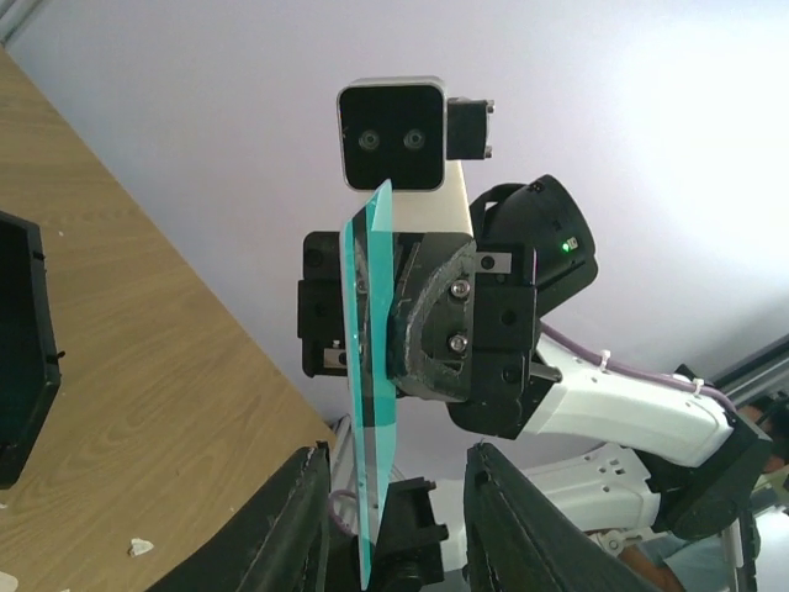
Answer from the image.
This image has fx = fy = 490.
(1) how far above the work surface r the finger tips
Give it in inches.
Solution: approx. 11.4 inches
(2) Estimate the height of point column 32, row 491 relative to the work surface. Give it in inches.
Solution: approx. 0.0 inches
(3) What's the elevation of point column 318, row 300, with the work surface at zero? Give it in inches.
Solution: approx. 10.1 inches
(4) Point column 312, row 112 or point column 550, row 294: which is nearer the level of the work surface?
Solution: point column 312, row 112
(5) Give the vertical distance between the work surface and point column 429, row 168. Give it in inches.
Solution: approx. 13.0 inches
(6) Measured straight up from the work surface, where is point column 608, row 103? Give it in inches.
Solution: approx. 21.7 inches
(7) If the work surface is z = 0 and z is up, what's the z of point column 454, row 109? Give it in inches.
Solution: approx. 13.8 inches
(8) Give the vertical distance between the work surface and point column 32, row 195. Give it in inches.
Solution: approx. 0.0 inches
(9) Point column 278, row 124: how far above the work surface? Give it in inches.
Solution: approx. 8.1 inches
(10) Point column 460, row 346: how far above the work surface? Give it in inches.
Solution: approx. 11.8 inches
